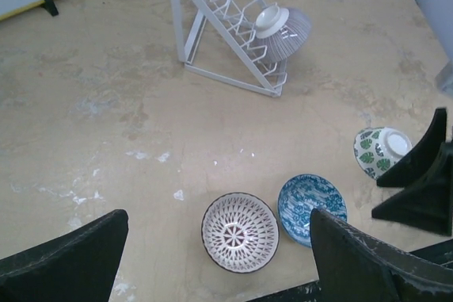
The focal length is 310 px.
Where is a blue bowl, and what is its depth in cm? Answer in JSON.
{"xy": [306, 193], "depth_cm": 52.9}
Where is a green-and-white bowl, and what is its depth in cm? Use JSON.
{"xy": [379, 147], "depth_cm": 57.9}
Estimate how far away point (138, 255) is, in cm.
44.7
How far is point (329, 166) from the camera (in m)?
0.587
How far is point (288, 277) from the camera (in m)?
0.489
